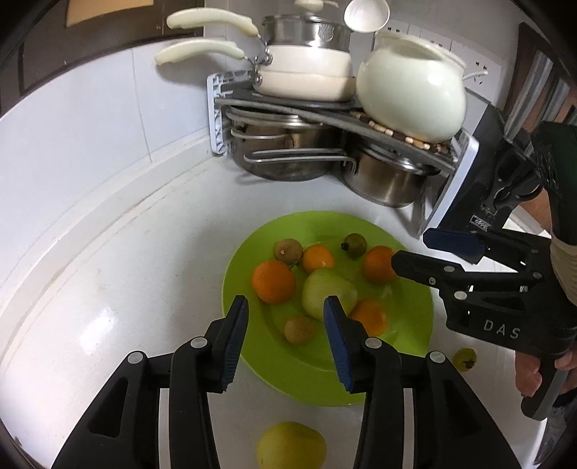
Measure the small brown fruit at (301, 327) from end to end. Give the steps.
Actual size ≈ 2.9 cm
Edge pixels: (292, 345), (308, 315)
Apparent size = √((308 - 292)² + (345 - 315)²) = 34 px
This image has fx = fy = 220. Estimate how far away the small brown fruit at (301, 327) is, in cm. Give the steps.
Depth = focal length · actual size / apparent size = 220 · 2.9 / 34 = 18.8 cm
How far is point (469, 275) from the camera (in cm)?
8.8
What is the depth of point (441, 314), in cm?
21.0
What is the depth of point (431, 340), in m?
0.189
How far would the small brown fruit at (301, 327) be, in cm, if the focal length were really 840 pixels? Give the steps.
Depth = focal length · actual size / apparent size = 840 · 2.9 / 34 = 71.6 cm
